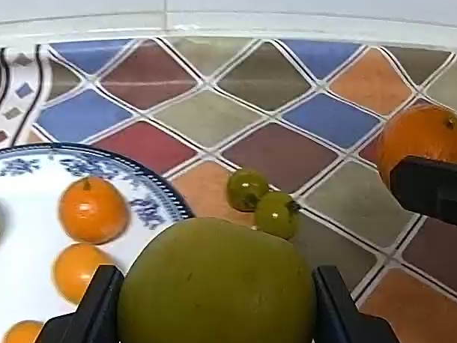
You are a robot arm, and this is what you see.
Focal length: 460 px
**Report the depth value at the large yellow-green fruit at (x=219, y=306). Roughly is fine.**
Roughly 4 inches.

**Does the orange at (x=94, y=212) surpass 3 inches in width? (Y/N)**
N

**what is distance of the smaller green fruit at (x=277, y=216) to the camera
Roughly is fine.**
11 inches.

**Need to know the nearer one: the blue-and-white plate or the orange at (x=94, y=212).**
the orange

**How far apart, point to point, are the orange at (x=94, y=212) and the blue-and-white plate at (x=23, y=181)? Roughly is fine.**
About 3 inches.

